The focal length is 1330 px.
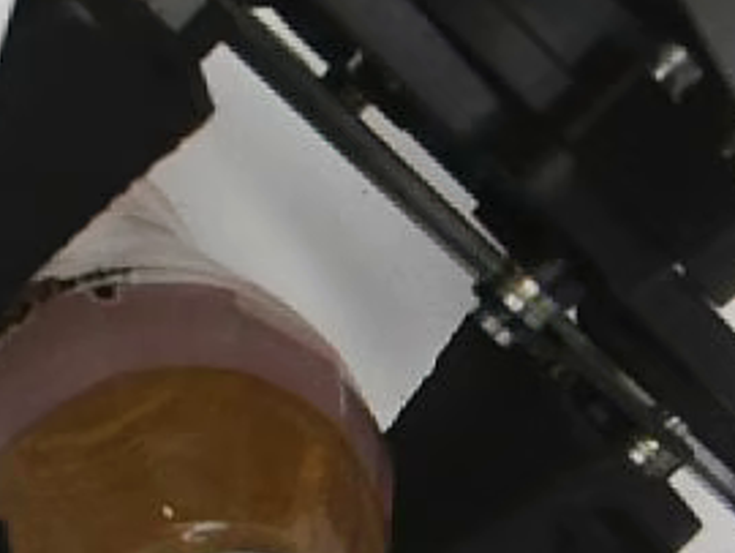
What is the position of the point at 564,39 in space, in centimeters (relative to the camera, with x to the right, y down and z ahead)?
(2.0, -2.4, 13.6)

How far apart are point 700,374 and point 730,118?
0.148 feet

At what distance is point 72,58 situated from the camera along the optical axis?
0.452 ft

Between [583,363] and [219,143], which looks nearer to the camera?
[583,363]

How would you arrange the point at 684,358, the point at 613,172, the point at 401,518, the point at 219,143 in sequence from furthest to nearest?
the point at 219,143 > the point at 401,518 > the point at 684,358 > the point at 613,172

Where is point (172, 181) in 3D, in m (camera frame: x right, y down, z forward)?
(-0.047, -0.023, 0.319)

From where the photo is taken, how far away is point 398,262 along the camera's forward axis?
0.342 meters

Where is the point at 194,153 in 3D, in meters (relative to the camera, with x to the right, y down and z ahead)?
(-0.041, -0.029, 0.319)

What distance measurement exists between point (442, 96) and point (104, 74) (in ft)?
0.116

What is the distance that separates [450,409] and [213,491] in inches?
2.59

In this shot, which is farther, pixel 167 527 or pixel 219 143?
pixel 219 143

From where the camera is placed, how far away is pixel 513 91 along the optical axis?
5.39 inches

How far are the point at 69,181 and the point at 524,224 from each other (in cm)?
5.0

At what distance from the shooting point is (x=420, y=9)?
0.463 ft

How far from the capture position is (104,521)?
5.36 inches

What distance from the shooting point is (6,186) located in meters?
0.145

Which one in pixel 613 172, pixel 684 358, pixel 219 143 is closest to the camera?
pixel 613 172

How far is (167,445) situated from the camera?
0.140 meters

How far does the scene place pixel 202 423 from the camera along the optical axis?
14.3cm

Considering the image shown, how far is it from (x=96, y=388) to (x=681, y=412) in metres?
0.081

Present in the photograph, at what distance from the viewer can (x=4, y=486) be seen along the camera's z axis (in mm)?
141

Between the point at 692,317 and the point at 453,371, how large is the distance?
0.049 metres

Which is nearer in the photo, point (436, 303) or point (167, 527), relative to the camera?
point (167, 527)
